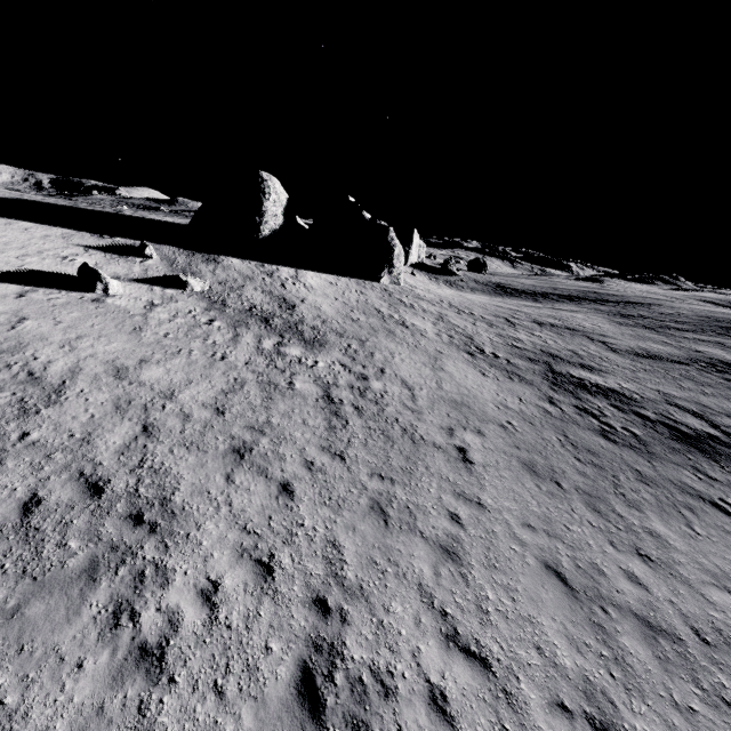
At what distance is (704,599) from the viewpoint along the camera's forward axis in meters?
8.20

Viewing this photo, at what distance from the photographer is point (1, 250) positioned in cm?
1781

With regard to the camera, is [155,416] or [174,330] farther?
[174,330]

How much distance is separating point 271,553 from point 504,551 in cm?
535

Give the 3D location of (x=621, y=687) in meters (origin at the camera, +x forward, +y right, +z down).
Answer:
(6.21, 4.35, 5.46)

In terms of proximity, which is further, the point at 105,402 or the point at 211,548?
the point at 105,402

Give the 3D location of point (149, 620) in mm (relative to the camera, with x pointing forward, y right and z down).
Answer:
(5805, -3437, 4054)

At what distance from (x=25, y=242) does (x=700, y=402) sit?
37.7m

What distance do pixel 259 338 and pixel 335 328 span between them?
531cm

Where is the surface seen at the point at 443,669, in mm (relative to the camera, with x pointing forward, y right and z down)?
(5996, 1284, 4994)

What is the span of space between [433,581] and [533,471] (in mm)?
6168

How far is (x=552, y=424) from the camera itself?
50.6ft

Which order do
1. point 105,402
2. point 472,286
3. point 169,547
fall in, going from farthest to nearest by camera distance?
1. point 472,286
2. point 105,402
3. point 169,547

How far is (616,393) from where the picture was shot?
2000cm

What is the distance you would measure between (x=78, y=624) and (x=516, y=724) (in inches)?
267

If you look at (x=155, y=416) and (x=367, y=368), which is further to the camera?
(x=367, y=368)

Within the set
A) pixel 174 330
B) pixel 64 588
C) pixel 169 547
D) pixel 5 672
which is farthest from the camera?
pixel 174 330

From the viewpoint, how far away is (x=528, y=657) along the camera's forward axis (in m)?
6.43

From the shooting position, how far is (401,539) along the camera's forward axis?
27.5 feet

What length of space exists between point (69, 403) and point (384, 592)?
9.76 meters

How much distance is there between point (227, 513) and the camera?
808 centimetres

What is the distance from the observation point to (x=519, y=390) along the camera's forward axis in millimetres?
18438

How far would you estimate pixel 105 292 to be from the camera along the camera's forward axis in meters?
17.3
